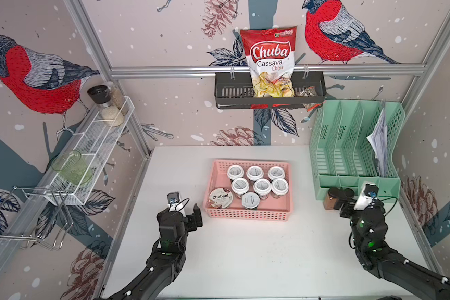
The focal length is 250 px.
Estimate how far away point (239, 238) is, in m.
0.936
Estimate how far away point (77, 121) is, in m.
0.825
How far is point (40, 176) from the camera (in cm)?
66.8
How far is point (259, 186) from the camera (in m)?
1.013
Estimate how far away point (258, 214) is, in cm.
94.4
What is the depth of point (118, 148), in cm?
106.5
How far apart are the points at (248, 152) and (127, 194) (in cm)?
59.7
